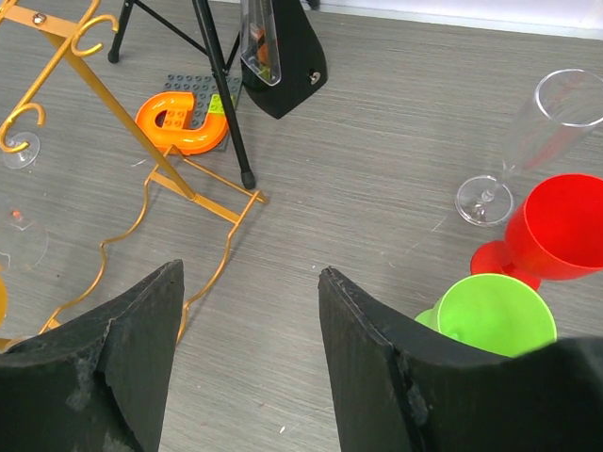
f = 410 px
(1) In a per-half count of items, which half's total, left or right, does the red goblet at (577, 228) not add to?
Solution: Left.
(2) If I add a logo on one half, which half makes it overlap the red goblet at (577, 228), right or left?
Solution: Right.
